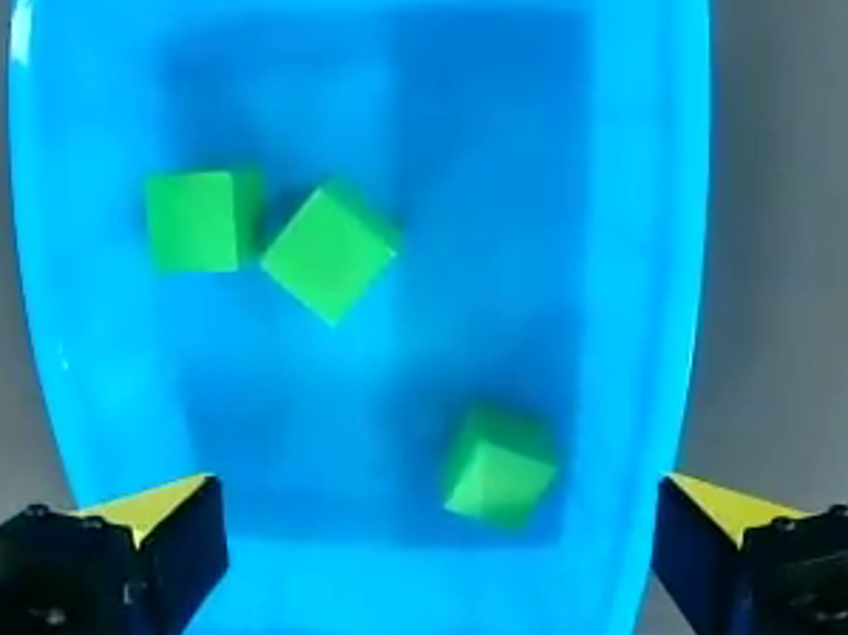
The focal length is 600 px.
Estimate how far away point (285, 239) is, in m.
0.164
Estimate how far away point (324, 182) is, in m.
0.191
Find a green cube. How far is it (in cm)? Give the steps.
Pixel: (338, 245)
Opposite edges: (293, 219), (369, 282)
Span in the image = sqrt((369 - 293)^2 + (282 - 219)^2) = 99 px
True span: about 2.8 cm
Distance = focal length * true span / span in the image = 600 * 2.8 / 99 = 17.0 cm
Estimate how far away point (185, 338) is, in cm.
20.3
